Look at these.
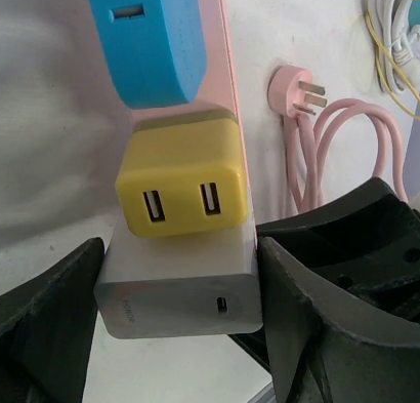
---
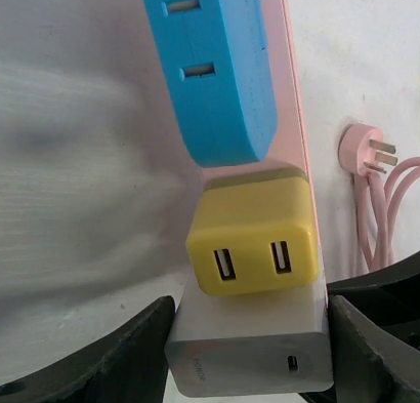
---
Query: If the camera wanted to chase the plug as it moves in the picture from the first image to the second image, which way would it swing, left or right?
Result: right
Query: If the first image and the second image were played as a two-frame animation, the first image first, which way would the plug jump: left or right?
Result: right
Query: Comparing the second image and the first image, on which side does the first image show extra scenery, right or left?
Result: right
